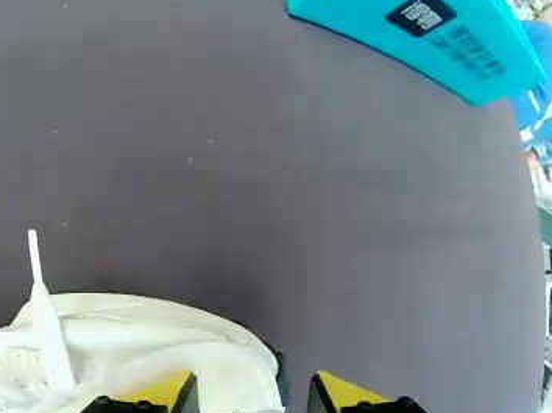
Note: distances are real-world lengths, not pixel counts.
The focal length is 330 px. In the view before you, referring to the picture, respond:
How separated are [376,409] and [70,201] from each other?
0.158m

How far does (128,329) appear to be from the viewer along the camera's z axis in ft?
0.347

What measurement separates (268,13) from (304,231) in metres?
0.183

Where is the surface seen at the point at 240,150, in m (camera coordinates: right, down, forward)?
(-0.021, -0.034, 0.197)

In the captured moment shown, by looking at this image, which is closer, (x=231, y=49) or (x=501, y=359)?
(x=231, y=49)

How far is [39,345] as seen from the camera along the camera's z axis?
0.289ft

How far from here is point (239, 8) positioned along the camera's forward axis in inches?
8.91

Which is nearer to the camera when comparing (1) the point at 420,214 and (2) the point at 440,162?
(1) the point at 420,214

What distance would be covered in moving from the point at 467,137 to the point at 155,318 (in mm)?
430

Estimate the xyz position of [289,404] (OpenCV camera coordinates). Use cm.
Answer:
(1.0, 12.1, 17.6)

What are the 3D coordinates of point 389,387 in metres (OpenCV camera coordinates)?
(0.093, 0.140, 0.222)

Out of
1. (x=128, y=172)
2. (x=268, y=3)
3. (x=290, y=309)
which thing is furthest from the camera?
(x=268, y=3)

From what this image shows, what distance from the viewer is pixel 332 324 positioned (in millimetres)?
205

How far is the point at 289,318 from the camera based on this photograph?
18.9cm

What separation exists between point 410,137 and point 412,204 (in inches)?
2.80

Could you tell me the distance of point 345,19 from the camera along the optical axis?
0.260 meters

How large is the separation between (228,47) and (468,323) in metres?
0.353

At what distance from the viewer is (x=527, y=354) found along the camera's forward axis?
1.397ft

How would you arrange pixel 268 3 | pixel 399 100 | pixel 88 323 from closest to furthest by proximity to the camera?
pixel 88 323
pixel 268 3
pixel 399 100

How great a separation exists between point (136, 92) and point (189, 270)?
0.350 feet

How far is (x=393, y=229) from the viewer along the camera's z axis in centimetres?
25.6

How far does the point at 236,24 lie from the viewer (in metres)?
0.221

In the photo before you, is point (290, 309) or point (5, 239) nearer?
point (5, 239)
